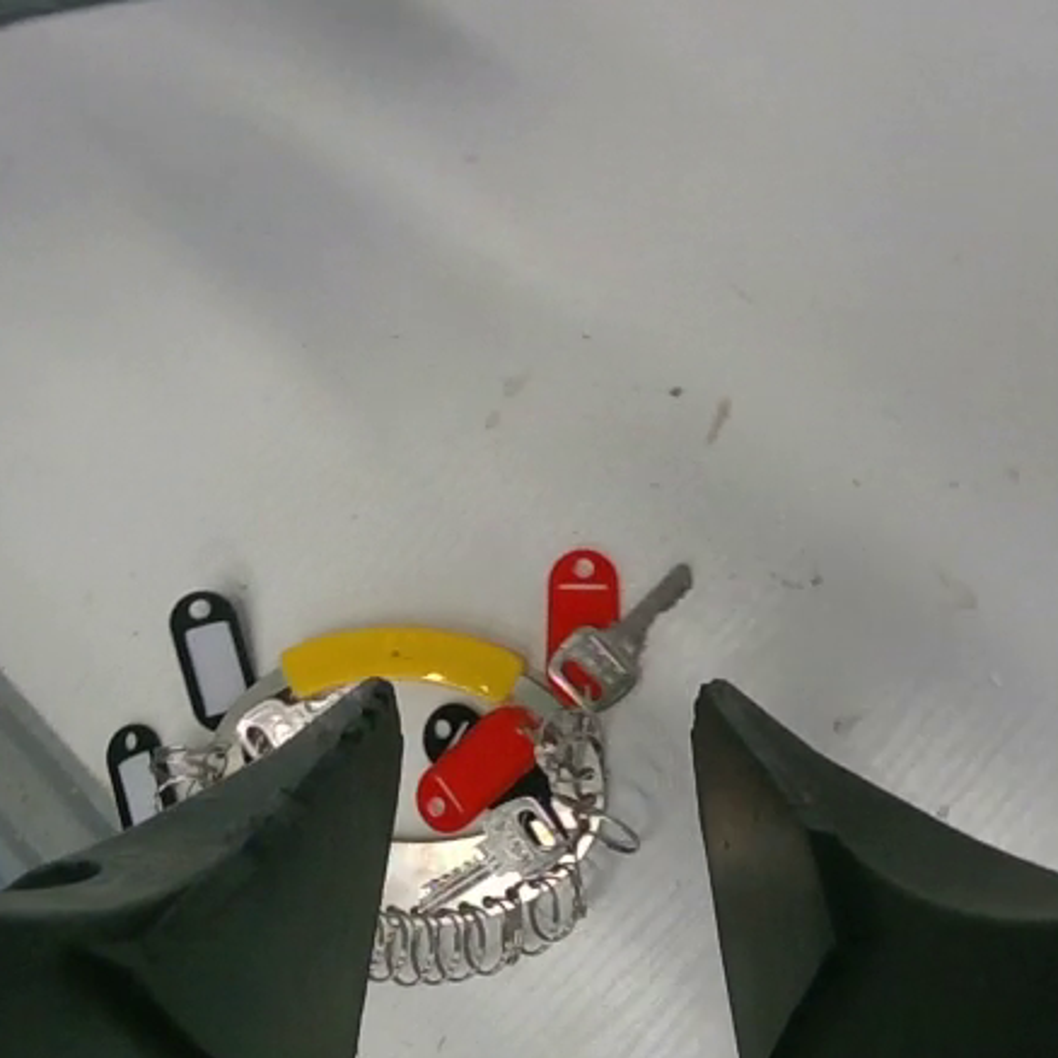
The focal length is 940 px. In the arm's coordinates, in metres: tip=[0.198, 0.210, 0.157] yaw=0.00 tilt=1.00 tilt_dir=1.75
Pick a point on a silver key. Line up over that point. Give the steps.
Silver key: at (609, 653)
Going straight down, the gripper lands at: (674, 688)
Gap right in the image ≈ -0.019 m
Gap up in the image ≈ 0.011 m
Image right, in the arm's axes = (cos(yaw), sin(yaw)) = (cos(0.00), sin(0.00)) = (1.000, 0.000)
Image up, in the arm's axes = (-sin(yaw), cos(yaw)) = (0.000, 1.000)
Move = gap right × image right + gap up × image up = -0.019 × (1.000, 0.000) + 0.011 × (0.000, 1.000) = (-0.019, 0.011) m
Goal = tip + move = (0.198, 0.210) + (-0.019, 0.011) = (0.179, 0.221) m
Distance to move = √((-0.019)² + 0.011²) = 0.022 m
Lined up before moving (within 0.02 m)? 0.022 ≥ 0.02, so no
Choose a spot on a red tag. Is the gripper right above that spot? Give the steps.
Red tag: at (491, 759)
Going straight down, the gripper lands at: (674, 688)
Gap right in the image ≈ -0.056 m
Gap up in the image ≈ -0.022 m
Image right, in the arm's axes = (cos(yaw), sin(yaw)) = (cos(0.00), sin(0.00)) = (1.000, 0.000)
Image up, in the arm's axes = (-sin(yaw), cos(yaw)) = (0.000, 1.000)
Move = gap right × image right + gap up × image up = -0.056 × (1.000, 0.000) + (-0.022) × (0.000, 1.000) = (-0.056, -0.022) m
Goal = tip + move = (0.198, 0.210) + (-0.056, -0.022) = (0.142, 0.188) m
Distance to move = √((-0.056)² + (-0.022)²) = 0.060 m
Lined up (within 0.02 m)? 0.060 ≥ 0.02, so no
